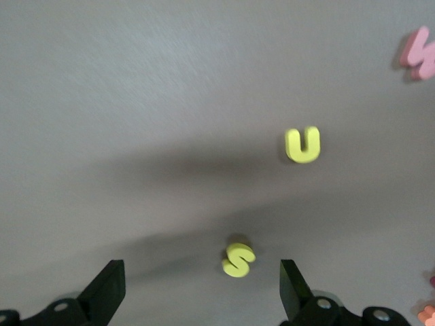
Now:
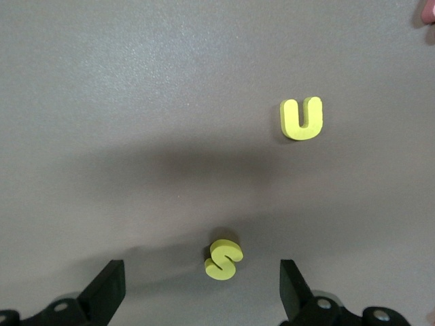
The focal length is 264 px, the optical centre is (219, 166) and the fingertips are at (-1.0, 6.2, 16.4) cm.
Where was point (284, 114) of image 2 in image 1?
[288, 141]
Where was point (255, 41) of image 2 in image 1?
[264, 81]
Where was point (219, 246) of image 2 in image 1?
[234, 249]
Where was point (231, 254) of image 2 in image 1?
[245, 255]
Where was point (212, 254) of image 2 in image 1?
[229, 255]
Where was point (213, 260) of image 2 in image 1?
[230, 260]
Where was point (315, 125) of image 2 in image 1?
[314, 151]
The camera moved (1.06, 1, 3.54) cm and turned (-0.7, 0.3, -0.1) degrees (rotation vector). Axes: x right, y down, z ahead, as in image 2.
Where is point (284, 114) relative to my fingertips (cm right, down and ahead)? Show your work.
Match in image 1: (288, 141)
Lens distortion: small
Without the rotation = (288, 141) rotated by (0.7, -0.3, 0.1) degrees = (287, 138)
Parallax in y = 138 - 114 = 24 px
Pixels from centre = 138 - 166 = -28 px
Depth = (focal length * move down - pixels from centre * move ahead) / parallax = (264 * 1 - (-28) * 3.54) / 24 = (264 - (-99.12)) / 24 = 363.12 / 24 = 15.1 cm
Right of the camera = (x - centre x) * depth / focal length = (284 - 219) * 15.1 / 264 = 3.7 cm
Down from the camera = (y - centre y) * depth / focal length = (114 - 166) * 15.1 / 264 = -3.0 cm
Offset = (right, down, depth) - fingertips = (3.7, -3.0, 15.1) - (-1.0, 6.2, 16.4) = (4.7, -9.2, -1.3) cm
Would the fingertips close on that exact spot? no
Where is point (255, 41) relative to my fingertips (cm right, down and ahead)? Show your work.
Match in image 1: (264, 81)
Lens distortion: small
Without the rotation = (264, 81) rotated by (0.7, -0.3, 0.1) degrees = (263, 78)
Parallax in y = 78 - 41 = 37 px
Pixels from centre = 78 - 166 = -88 px
Depth = (focal length * move down - pixels from centre * move ahead) / parallax = (264 * 1 - (-88) * 3.54) / 37 = (264 - (-311.52)) / 37 = 575.52 / 37 = 15.6 cm
Right of the camera = (x - centre x) * depth / focal length = (255 - 219) * 15.6 / 264 = 2.1 cm
Down from the camera = (y - centre y) * depth / focal length = (41 - 166) * 15.6 / 264 = -7.4 cm
Offset = (right, down, depth) - fingertips = (2.1, -7.4, 15.6) - (-1.0, 6.2, 16.4) = (3.1, -13.6, -0.8) cm
Would the fingertips close on that exact spot? no
